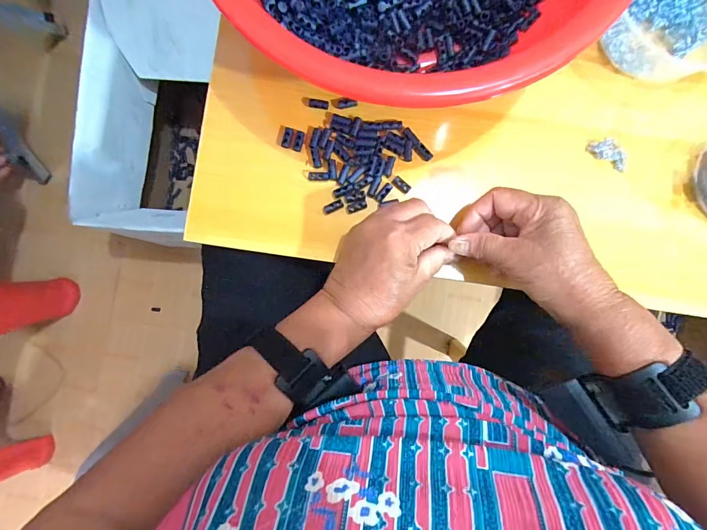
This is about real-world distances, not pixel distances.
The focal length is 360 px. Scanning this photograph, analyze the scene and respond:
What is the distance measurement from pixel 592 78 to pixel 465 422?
1.086ft

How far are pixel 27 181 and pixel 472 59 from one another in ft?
3.262

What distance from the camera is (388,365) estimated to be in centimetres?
34.5

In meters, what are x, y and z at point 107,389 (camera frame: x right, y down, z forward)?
(-0.558, 0.282, 0.824)

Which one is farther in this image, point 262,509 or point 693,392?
point 693,392

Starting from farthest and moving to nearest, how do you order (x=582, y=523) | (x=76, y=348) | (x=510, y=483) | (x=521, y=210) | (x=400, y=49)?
(x=76, y=348) > (x=400, y=49) > (x=521, y=210) > (x=510, y=483) > (x=582, y=523)

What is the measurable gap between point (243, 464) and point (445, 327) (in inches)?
27.21

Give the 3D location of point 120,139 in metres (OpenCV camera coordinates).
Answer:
(-0.416, -0.224, 0.650)

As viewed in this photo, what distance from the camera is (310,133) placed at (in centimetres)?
34.2

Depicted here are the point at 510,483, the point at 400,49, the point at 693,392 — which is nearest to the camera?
the point at 510,483

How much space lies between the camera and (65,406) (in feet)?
2.646

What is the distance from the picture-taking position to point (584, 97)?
0.340 m

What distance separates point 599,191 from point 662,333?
16.9 centimetres

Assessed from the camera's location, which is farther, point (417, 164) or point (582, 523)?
point (417, 164)

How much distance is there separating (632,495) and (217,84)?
0.431 meters

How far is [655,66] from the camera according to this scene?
340 millimetres

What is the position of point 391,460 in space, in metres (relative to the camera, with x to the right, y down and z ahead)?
(0.021, 0.109, 0.203)

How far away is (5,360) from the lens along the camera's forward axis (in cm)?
75.4

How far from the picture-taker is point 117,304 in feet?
2.710

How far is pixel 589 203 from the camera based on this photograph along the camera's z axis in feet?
1.176

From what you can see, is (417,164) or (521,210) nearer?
(521,210)

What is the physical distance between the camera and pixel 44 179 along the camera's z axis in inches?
34.04

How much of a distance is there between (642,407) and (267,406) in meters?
0.249
